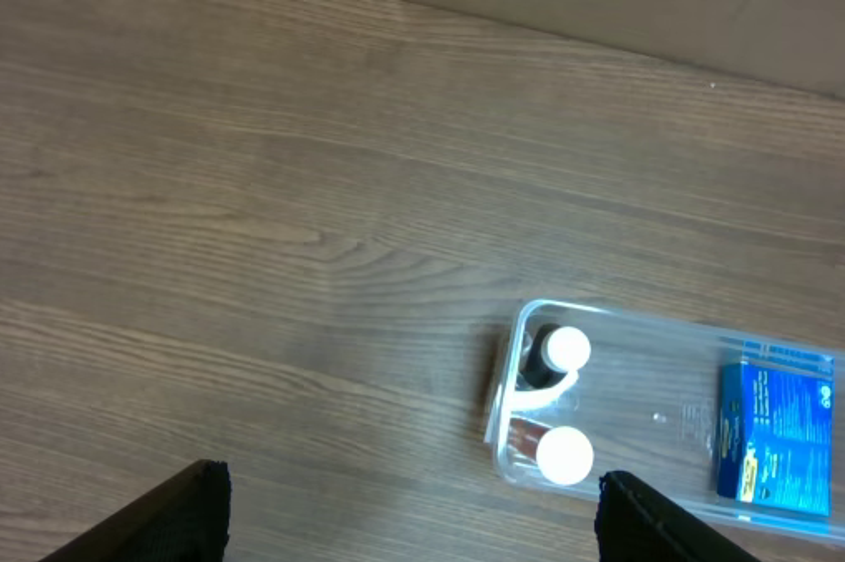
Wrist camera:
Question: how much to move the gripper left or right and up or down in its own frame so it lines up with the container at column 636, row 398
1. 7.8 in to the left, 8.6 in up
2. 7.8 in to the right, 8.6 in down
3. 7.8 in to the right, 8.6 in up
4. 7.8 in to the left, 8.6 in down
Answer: 2

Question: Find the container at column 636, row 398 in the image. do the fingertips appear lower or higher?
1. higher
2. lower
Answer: 2

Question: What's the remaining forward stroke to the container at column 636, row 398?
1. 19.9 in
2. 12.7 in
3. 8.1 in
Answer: 2

